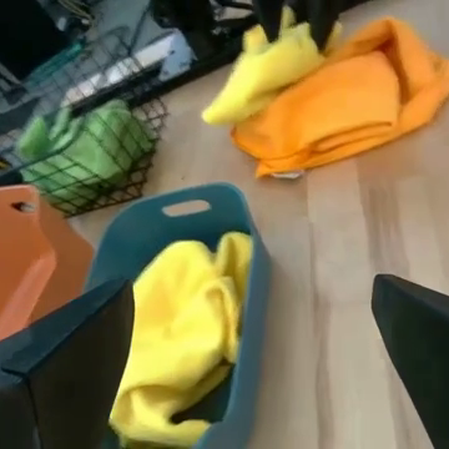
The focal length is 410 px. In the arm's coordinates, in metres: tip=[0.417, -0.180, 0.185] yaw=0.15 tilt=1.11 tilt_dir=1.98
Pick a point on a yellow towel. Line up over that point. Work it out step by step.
Yellow towel: at (191, 282)
Where the gripper would land: (382, 444)
Error right in the image ~ -0.101 m
Error up in the image ~ 0.111 m
Image right, in the arm's axes = (cos(yaw), sin(yaw)) = (cos(0.15), sin(0.15)) = (0.989, 0.149)
Image up, in the arm's axes = (-sin(yaw), cos(yaw)) = (-0.149, 0.989)
Move = error right * image right + error up * image up = -0.101 * (0.989, 0.149) + 0.111 * (-0.149, 0.989) = (-0.116, 0.095) m
New position = tip + move = (0.417, -0.180) + (-0.116, 0.095) = (0.301, -0.085) m
Distance to move = sqrt((-0.116)**2 + 0.095**2) = 0.150 m
Lined up before moving (within 0.02 m)? 0.150 >= 0.02, so no
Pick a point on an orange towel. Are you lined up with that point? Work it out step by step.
Orange towel: at (374, 94)
Where the gripper would land: (382, 444)
Error right in the image ~ 0.071 m
Error up in the image ~ 0.266 m
Image right, in the arm's axes = (cos(yaw), sin(yaw)) = (cos(0.15), sin(0.15)) = (0.989, 0.149)
Image up, in the arm's axes = (-sin(yaw), cos(yaw)) = (-0.149, 0.989)
Move = error right * image right + error up * image up = 0.071 * (0.989, 0.149) + 0.266 * (-0.149, 0.989) = (0.031, 0.274) m
New position = tip + move = (0.417, -0.180) + (0.031, 0.274) = (0.448, 0.094) m
Distance to move = sqrt(0.031**2 + 0.274**2) = 0.276 m
Lined up (within 0.02 m)? 0.276 >= 0.02, so no
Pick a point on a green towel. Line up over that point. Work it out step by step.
Green towel: at (105, 139)
Where the gripper would land: (382, 444)
Error right in the image ~ -0.218 m
Error up in the image ~ 0.335 m
Image right, in the arm's axes = (cos(yaw), sin(yaw)) = (cos(0.15), sin(0.15)) = (0.989, 0.149)
Image up, in the arm's axes = (-sin(yaw), cos(yaw)) = (-0.149, 0.989)
Move = error right * image right + error up * image up = -0.218 * (0.989, 0.149) + 0.335 * (-0.149, 0.989) = (-0.266, 0.299) m
New position = tip + move = (0.417, -0.180) + (-0.266, 0.299) = (0.151, 0.119) m
Distance to move = sqrt((-0.266)**2 + 0.299**2) = 0.400 m
Lined up before moving (within 0.02 m)? 0.400 >= 0.02, so no
